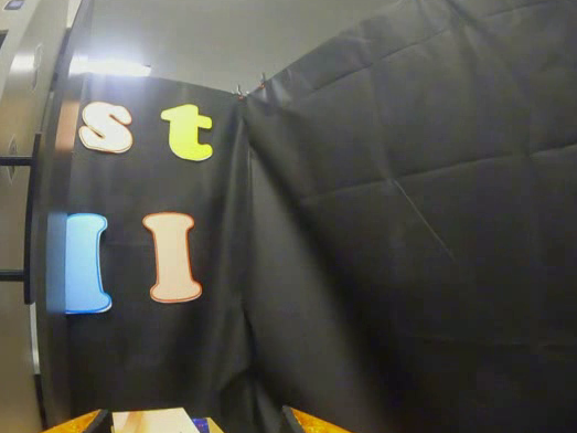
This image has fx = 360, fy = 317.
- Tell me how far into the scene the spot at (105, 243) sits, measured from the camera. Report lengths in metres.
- 0.932 m
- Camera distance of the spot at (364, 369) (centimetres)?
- 80.8 cm
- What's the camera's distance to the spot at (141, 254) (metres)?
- 1.008 m
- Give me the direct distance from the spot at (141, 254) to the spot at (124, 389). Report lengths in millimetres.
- 486 mm
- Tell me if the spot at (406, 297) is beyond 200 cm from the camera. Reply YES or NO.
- NO
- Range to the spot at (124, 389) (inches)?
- 33.8 in
